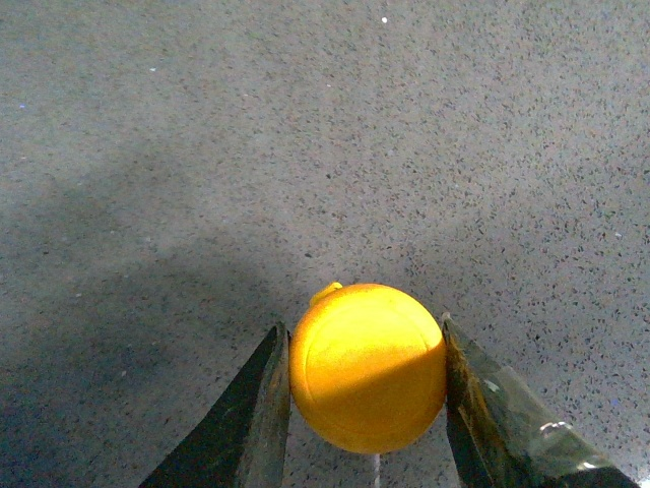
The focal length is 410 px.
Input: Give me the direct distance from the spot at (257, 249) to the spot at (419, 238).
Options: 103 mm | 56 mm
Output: 103 mm
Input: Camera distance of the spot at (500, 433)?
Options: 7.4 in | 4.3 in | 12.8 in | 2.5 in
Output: 2.5 in
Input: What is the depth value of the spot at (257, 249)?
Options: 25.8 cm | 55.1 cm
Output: 25.8 cm
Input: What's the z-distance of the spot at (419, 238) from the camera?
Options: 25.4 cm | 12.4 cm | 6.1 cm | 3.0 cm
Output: 25.4 cm
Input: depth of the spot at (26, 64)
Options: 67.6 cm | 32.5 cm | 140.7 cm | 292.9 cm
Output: 32.5 cm
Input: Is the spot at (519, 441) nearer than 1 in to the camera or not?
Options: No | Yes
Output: No
